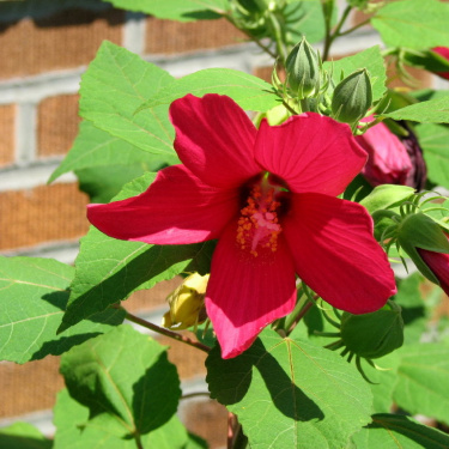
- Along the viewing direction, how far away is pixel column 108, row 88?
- Roughly 77.5 cm
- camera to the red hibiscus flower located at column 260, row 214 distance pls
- Roughly 69.0 cm
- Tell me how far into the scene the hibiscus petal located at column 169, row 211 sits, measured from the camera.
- Roughly 65.3 cm
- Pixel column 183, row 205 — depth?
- Roughly 65.9 cm
